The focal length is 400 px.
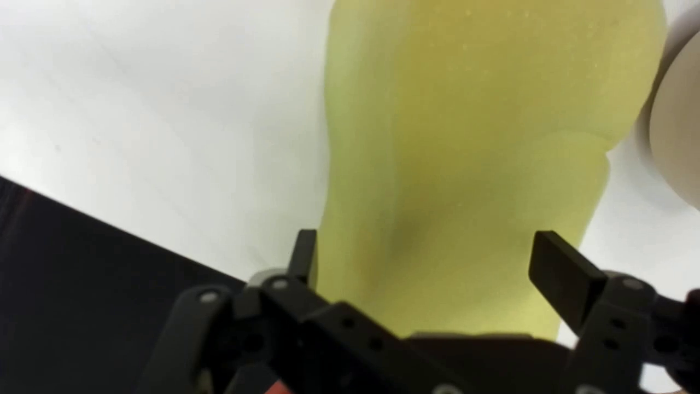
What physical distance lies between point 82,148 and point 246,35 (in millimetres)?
79

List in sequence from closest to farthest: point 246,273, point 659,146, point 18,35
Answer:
point 18,35, point 246,273, point 659,146

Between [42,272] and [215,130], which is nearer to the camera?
[215,130]

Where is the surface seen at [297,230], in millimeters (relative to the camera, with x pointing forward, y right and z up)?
(208, -28, -17)

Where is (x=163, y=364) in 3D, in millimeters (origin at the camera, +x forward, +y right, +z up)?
(84, -39, -35)

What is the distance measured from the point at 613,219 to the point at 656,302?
0.727ft

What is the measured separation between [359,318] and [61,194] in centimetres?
14.2

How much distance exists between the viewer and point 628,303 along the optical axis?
0.339 feet

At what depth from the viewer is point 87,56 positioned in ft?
0.488

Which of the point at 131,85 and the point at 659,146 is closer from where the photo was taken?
the point at 131,85

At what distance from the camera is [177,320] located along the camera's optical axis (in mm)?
98

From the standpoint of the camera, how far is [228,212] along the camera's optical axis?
192 millimetres

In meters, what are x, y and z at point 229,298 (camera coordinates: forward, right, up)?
(0.109, -0.033, -0.027)

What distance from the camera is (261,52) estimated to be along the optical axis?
16.9 cm

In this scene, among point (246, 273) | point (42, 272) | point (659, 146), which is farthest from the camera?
point (42, 272)

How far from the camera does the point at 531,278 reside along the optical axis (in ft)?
0.527

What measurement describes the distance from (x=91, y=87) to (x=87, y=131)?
0.68 inches

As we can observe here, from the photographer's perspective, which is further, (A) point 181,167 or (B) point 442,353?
(A) point 181,167

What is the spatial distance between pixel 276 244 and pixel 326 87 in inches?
3.27

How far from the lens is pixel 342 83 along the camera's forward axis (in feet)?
0.585

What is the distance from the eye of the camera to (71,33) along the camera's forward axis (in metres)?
0.144

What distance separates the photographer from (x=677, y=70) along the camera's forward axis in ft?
0.782

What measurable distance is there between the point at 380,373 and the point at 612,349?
0.049 metres
